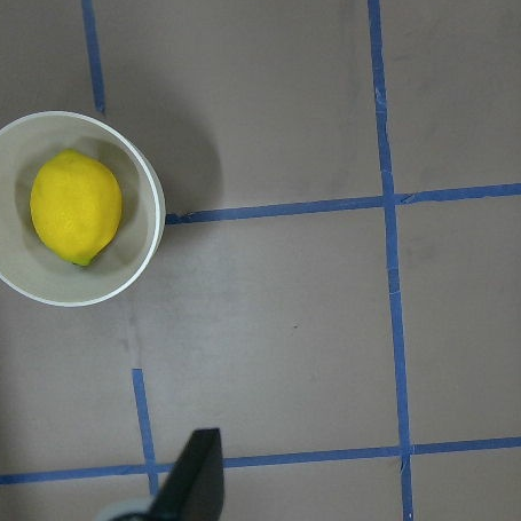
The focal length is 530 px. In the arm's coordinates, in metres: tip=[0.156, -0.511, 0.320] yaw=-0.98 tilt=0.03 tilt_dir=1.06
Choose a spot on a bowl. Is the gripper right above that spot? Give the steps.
Bowl: pixel (9, 160)
Spot straight below the gripper: (361, 280)
Gap right in the image: about -0.282 m
Gap up in the image: about 0.110 m
Image right, in the arm's axes = (cos(yaw), sin(yaw)) = (cos(-0.98), sin(-0.98)) = (0.557, -0.830)
Image up, in the arm's axes = (-sin(yaw), cos(yaw)) = (0.830, 0.557)
Move = gap right * image right + gap up * image up = -0.282 * (0.557, -0.830) + 0.110 * (0.830, 0.557) = (-0.066, 0.295) m
Goal = tip + move = (0.156, -0.511) + (-0.066, 0.295) = (0.090, -0.216) m
Distance to move = sqrt((-0.066)^2 + 0.295^2) = 0.302 m
Lined up (within 0.02 m)? 0.302 >= 0.02, so no
